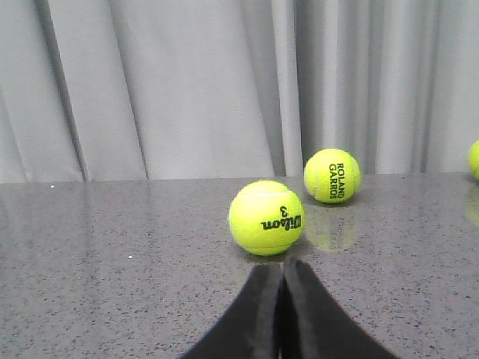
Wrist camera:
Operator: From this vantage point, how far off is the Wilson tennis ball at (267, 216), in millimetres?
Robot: About 364 mm from the camera.
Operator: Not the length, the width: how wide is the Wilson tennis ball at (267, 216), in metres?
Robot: 0.067 m
